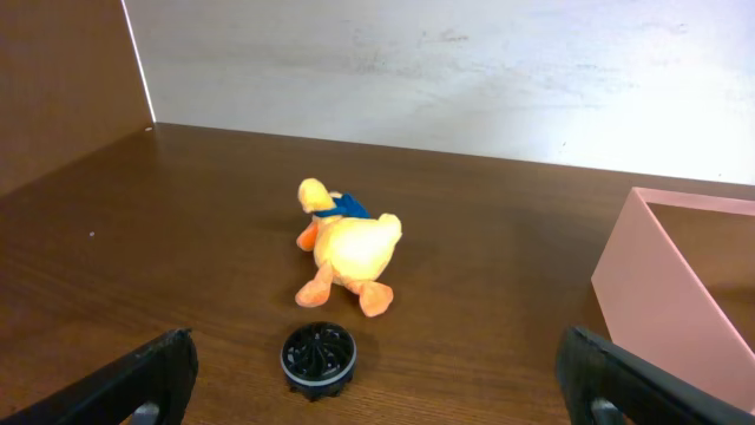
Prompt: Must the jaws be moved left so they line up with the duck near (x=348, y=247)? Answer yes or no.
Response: Yes.

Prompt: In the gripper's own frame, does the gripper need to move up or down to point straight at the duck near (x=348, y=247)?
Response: Down.

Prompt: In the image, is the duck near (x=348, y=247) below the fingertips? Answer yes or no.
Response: No.

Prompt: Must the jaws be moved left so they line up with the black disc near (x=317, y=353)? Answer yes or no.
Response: Yes.

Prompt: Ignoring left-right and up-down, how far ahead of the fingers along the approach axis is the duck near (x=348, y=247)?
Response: 20.5 centimetres.

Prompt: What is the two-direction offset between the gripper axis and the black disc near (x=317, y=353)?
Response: Left 4.1 centimetres and down 12.8 centimetres.

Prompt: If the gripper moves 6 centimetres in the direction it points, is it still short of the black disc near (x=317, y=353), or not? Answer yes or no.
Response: Yes.

